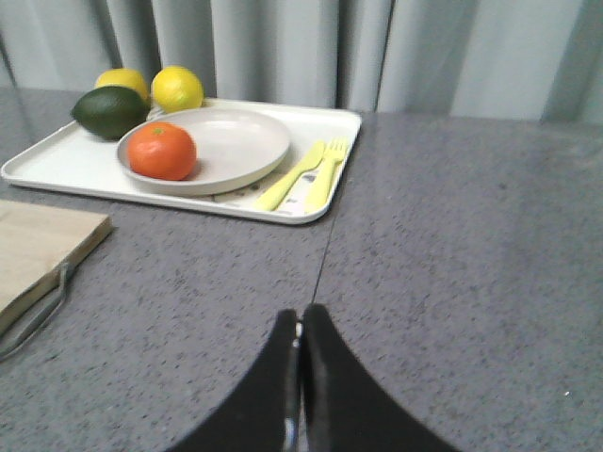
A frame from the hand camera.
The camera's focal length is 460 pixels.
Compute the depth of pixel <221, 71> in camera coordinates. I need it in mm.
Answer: 708 millimeters
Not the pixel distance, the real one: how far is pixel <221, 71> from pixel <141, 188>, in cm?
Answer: 28.4 centimeters
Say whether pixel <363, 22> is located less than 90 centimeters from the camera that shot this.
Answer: yes
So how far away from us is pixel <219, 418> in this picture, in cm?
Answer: 7.0 centimeters
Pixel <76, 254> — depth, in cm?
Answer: 39.8 centimeters
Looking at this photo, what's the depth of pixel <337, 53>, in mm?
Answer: 673 millimeters
